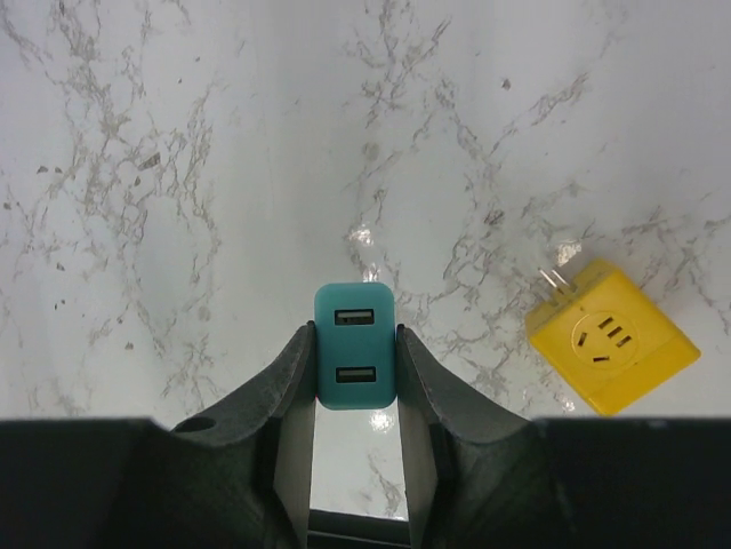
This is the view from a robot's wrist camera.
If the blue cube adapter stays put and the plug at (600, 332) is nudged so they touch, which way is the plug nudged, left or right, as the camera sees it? Left
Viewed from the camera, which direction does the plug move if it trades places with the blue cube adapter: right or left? Left
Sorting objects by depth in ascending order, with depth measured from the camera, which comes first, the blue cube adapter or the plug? The blue cube adapter
